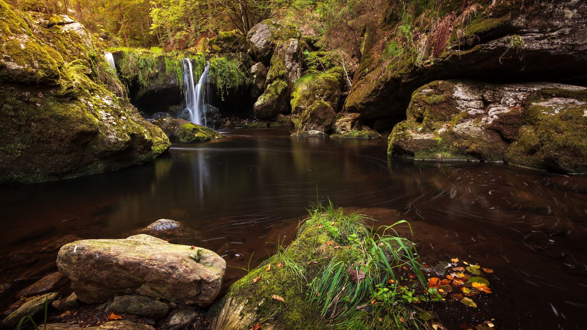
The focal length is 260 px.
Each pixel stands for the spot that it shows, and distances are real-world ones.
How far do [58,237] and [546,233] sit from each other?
6095 millimetres

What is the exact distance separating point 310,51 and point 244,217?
744 inches

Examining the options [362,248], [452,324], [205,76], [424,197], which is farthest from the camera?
[205,76]

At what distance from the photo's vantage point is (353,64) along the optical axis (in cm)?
1678

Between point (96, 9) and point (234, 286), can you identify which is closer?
point (234, 286)

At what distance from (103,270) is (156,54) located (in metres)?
18.4

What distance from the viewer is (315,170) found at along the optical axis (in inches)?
276

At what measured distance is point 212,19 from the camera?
934 inches

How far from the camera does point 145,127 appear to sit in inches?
356

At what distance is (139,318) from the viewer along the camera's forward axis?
1.95 m

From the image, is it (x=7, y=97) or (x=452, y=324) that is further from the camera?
(x=7, y=97)

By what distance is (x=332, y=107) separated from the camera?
1487 cm

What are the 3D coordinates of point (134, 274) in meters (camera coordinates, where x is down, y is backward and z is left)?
(0.87, -2.06, 1.27)

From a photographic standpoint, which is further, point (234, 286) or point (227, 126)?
point (227, 126)

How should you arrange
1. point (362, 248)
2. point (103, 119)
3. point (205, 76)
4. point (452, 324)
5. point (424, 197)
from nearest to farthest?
point (452, 324) → point (362, 248) → point (424, 197) → point (103, 119) → point (205, 76)

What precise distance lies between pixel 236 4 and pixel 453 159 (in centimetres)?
2161

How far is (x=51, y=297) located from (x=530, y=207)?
5835 millimetres

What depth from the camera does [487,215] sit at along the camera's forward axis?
364 centimetres

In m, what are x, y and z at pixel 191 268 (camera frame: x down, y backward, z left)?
(0.86, -2.14, 0.84)

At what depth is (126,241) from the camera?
90.6 inches

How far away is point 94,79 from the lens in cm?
817

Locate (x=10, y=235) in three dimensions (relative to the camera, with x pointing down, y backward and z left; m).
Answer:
(0.95, -3.49, 3.82)

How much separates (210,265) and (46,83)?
6.77m
